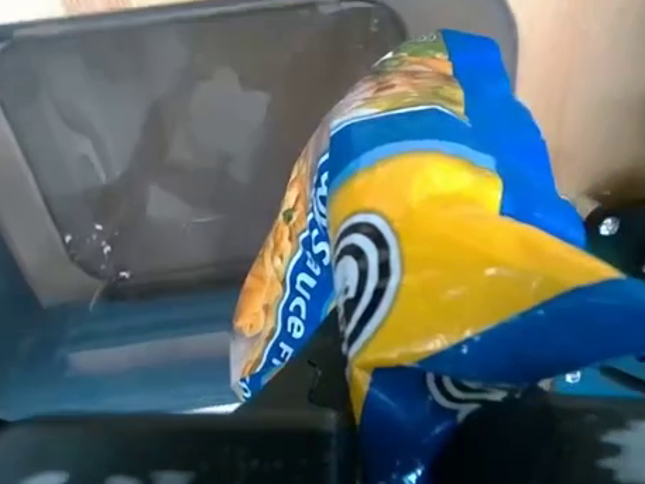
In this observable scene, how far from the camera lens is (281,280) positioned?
121 mm

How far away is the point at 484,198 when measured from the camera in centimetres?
7.3

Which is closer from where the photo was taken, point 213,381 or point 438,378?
point 438,378

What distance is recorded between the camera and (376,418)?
6.3 cm

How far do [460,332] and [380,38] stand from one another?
0.17 m

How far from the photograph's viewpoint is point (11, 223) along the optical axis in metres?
0.23

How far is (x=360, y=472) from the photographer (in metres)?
0.07

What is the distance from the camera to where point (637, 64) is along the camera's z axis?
0.687ft

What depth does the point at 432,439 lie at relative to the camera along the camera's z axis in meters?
0.06

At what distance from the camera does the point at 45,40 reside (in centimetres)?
19.2

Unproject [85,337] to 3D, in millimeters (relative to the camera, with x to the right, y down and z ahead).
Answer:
(-124, 50, 242)

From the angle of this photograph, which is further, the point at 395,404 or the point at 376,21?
the point at 376,21

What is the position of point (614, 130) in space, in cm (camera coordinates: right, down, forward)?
(14.6, -5.6, 22.5)

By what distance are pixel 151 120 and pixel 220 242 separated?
0.228ft

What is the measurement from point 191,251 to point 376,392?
20.0cm

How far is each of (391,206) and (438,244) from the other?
0.038 ft

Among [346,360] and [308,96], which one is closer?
[346,360]

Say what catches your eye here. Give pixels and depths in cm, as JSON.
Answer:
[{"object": "grey tray", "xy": [133, 184], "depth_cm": 22.6}, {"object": "blue-and-yellow packet", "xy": [428, 268], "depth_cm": 6.5}]
